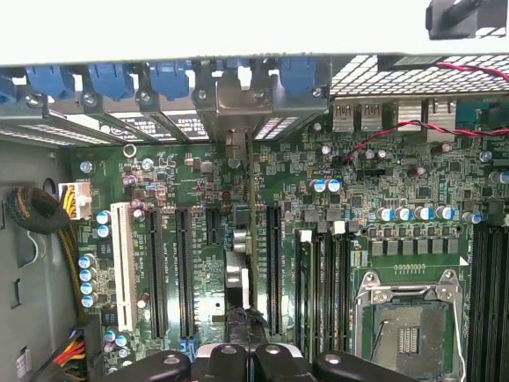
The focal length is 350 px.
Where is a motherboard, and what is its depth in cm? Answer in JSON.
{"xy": [353, 248], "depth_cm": 23.8}
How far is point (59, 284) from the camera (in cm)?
22.6
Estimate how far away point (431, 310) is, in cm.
24.1
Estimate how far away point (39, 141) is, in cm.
18.5
